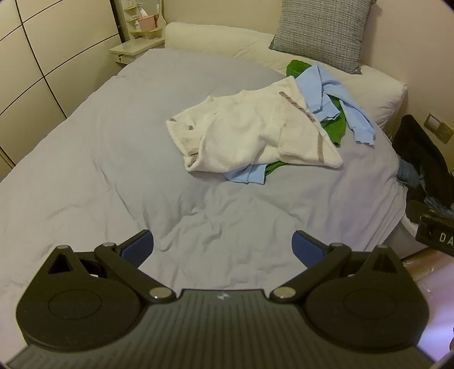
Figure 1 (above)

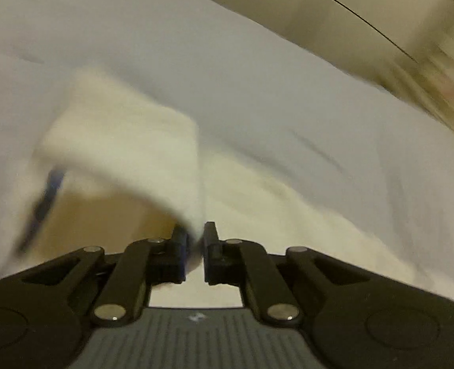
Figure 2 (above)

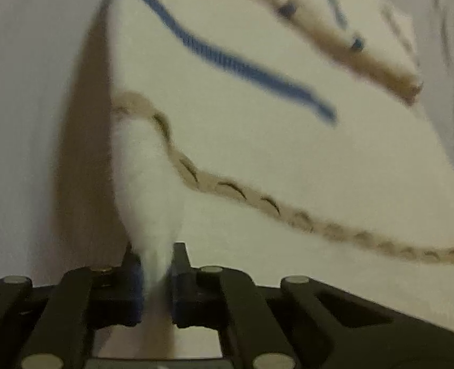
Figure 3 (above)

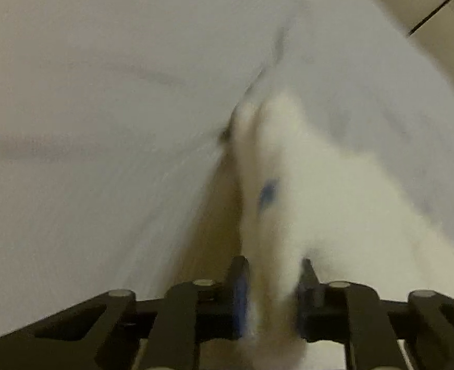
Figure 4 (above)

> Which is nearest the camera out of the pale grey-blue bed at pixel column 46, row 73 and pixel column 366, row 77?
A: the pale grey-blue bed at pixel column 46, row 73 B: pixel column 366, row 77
A: the pale grey-blue bed at pixel column 46, row 73
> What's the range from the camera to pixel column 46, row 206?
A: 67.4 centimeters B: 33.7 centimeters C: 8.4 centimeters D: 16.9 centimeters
D: 16.9 centimeters
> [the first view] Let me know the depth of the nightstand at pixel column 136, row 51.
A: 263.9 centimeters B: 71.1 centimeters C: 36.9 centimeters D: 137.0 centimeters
D: 137.0 centimeters
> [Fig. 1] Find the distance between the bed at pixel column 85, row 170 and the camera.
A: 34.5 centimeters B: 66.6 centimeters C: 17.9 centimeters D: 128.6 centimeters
B: 66.6 centimeters
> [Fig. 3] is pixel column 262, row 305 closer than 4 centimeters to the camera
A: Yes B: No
B: No
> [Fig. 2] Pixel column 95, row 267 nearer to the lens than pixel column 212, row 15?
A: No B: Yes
B: Yes
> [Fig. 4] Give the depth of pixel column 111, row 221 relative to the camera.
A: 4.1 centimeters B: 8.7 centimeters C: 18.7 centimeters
C: 18.7 centimeters
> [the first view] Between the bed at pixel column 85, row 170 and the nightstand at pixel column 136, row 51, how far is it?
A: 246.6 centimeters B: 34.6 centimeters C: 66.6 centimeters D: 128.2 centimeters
D: 128.2 centimeters
